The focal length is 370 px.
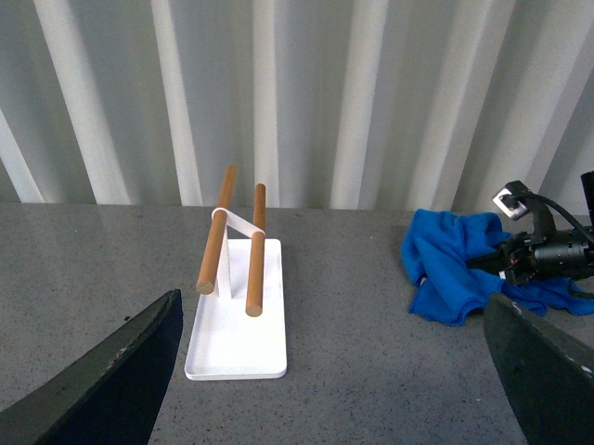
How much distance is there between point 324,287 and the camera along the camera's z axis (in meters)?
0.516

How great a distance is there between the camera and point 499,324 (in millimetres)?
93

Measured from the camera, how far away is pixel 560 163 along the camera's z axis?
2.324 ft

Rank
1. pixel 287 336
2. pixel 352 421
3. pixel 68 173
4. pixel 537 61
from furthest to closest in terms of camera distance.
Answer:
pixel 68 173
pixel 537 61
pixel 287 336
pixel 352 421

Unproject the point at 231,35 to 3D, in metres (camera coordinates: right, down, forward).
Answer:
(-0.101, -0.301, 0.576)

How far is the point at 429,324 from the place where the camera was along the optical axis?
46.4 centimetres

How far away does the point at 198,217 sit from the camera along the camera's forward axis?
2.184ft

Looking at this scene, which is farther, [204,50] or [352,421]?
[204,50]

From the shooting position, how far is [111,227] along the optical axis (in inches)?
24.69

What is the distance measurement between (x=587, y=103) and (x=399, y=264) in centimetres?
45.2

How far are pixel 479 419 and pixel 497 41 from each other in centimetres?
53.2

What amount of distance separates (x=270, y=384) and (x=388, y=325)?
0.166m

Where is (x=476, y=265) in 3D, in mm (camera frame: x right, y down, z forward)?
(244, 51, 499)

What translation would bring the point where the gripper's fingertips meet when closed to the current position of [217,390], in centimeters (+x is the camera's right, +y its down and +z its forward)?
(-8.9, 14.5, 27.4)

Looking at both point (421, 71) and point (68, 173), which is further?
point (68, 173)

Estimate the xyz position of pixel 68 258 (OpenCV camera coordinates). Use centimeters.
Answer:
(-34.2, 4.5, 55.1)

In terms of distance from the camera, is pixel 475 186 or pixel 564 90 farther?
pixel 475 186

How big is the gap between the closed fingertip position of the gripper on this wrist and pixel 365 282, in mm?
441

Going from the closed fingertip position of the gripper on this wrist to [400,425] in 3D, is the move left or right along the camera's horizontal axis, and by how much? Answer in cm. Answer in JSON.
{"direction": "right", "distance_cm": 9.0}

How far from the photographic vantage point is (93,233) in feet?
2.006

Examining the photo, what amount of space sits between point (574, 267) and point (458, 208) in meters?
0.371

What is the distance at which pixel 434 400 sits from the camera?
0.374 m

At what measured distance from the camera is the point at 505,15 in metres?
0.543

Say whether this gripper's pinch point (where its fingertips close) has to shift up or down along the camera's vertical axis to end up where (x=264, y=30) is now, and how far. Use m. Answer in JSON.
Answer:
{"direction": "up", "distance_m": 0.309}

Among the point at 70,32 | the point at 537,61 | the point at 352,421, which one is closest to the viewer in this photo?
the point at 352,421

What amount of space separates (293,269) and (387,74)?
33.8cm

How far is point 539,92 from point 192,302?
0.632 meters
